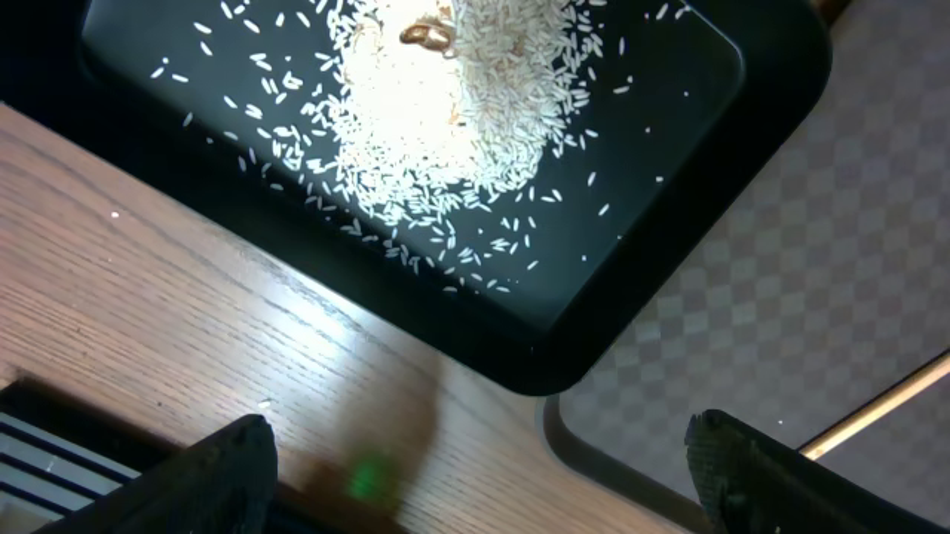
Give the two-axis move, ignoring depth, that centers the gripper on the black tray @ (698,149). (Unit: cm)
=> right: 10.0 cm; up: 2.5 cm
How far is the black tray @ (698,149) in front of your fingers, counting only the direction they point? (Unit: cm)
=> 14.9 cm
